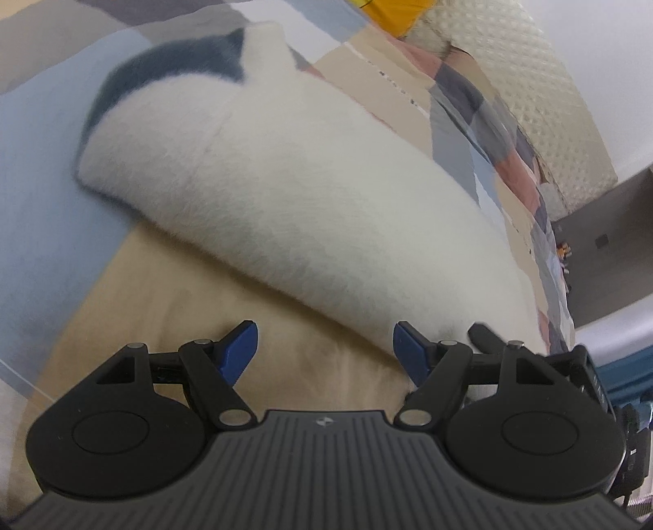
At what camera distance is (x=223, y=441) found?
0.051 meters

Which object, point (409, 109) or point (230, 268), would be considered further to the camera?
point (409, 109)

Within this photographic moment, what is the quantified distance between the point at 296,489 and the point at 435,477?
2.4 cm

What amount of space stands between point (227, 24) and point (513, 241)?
77.5 cm

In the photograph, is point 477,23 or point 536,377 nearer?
point 536,377

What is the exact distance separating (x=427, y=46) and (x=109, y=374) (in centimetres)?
125.5

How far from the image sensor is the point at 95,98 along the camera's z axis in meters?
0.156

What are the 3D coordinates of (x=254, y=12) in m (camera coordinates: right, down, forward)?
(-0.113, -0.378, 0.354)

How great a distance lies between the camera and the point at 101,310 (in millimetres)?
125

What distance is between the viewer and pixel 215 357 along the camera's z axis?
9.9cm

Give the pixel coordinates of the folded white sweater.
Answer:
(294, 196)

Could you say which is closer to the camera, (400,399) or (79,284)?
(79,284)

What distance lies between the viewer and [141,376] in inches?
2.73

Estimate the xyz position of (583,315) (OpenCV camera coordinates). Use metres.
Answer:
(1.443, 0.338, 1.243)

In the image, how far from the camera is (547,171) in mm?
1097

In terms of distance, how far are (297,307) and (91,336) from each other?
0.133 m

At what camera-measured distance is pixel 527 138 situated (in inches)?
40.69

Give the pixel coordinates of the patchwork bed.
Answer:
(36,196)

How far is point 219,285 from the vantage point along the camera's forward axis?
0.176m
